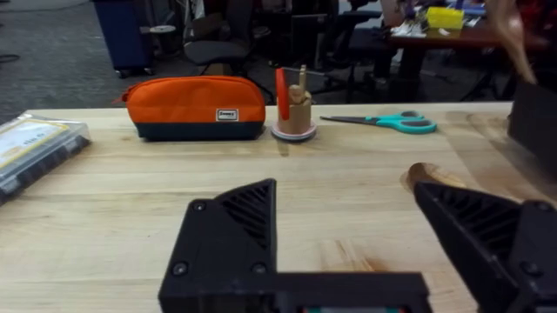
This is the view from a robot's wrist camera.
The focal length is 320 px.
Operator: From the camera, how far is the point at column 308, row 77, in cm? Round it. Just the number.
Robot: 316
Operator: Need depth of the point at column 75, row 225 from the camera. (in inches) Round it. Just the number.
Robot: 15
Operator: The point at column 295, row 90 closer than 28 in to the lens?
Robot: Yes.
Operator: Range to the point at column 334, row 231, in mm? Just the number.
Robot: 387
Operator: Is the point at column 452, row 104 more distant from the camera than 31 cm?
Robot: Yes.
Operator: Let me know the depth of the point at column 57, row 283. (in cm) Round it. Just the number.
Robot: 33
